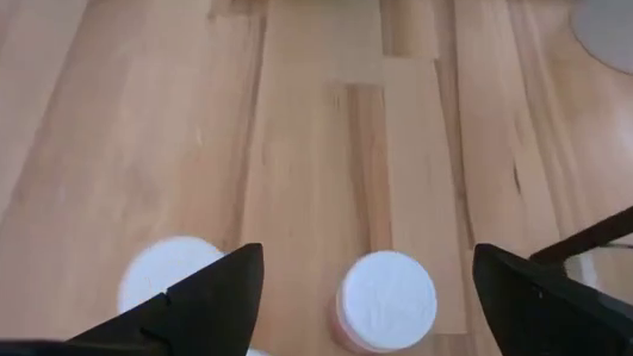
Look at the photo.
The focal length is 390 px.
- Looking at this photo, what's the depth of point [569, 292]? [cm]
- approx. 7.1 cm
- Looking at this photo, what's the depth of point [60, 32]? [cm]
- approx. 29.9 cm
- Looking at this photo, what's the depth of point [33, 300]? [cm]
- approx. 21.5 cm
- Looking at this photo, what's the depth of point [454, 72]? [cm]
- approx. 30.0 cm
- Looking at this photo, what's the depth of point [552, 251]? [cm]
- approx. 21.1 cm
